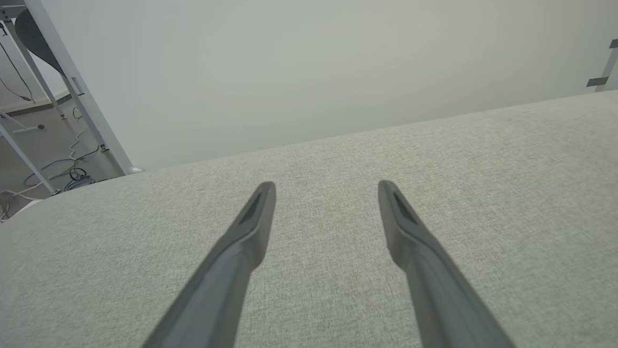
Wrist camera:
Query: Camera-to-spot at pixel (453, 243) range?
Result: Approximately 0.177 m
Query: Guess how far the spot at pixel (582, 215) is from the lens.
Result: Approximately 0.177 m
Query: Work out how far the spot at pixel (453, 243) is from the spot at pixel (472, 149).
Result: Approximately 0.143 m
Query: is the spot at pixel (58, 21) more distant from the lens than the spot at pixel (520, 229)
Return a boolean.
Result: True
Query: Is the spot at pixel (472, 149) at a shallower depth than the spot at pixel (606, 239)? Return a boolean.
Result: False
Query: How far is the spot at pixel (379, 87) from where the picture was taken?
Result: Approximately 0.558 m
